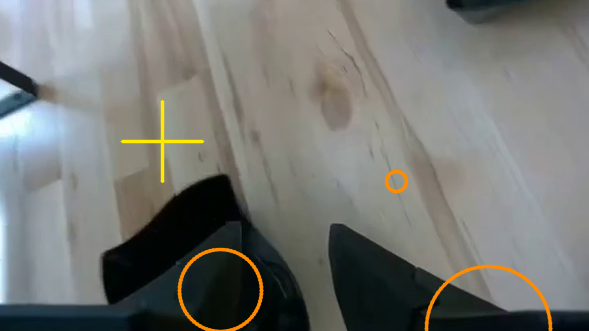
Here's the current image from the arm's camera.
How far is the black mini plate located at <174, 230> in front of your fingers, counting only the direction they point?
7.4 cm
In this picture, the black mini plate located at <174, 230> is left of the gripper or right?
left
